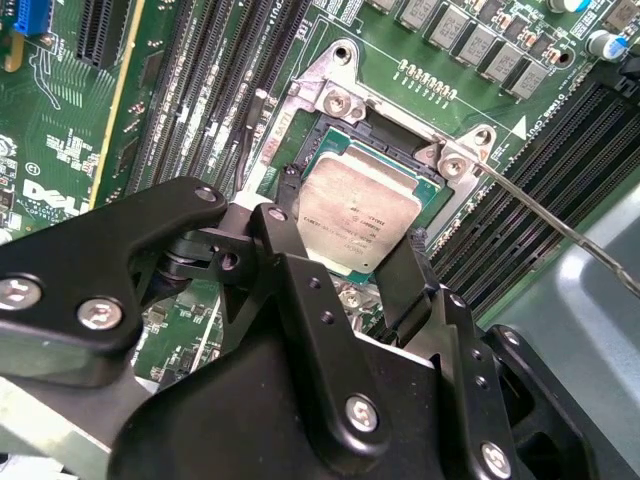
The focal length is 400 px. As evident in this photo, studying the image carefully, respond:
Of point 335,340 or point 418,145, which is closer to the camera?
point 335,340

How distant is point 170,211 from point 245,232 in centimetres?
2.3

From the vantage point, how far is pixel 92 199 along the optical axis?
116 millimetres

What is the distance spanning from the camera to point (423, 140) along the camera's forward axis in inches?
5.45

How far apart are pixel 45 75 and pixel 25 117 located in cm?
1.8

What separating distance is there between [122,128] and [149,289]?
0.157 feet

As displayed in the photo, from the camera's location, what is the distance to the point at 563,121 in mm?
131

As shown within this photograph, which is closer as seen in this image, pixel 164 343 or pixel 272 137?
pixel 272 137

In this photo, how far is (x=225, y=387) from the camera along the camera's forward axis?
0.06 metres

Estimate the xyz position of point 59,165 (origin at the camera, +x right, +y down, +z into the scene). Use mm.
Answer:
(-96, -26, 145)

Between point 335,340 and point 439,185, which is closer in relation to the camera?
point 335,340

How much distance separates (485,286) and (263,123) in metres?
0.12

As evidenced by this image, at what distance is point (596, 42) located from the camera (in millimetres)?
117

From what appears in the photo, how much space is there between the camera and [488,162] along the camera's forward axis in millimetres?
141

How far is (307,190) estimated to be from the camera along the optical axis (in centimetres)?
14.0

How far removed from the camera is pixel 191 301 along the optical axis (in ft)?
0.59

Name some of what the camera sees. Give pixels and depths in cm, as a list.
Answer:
- cpu [355, 214]: 14.5 cm

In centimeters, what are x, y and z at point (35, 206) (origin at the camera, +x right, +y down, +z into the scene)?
(-11.1, -1.2, 15.4)
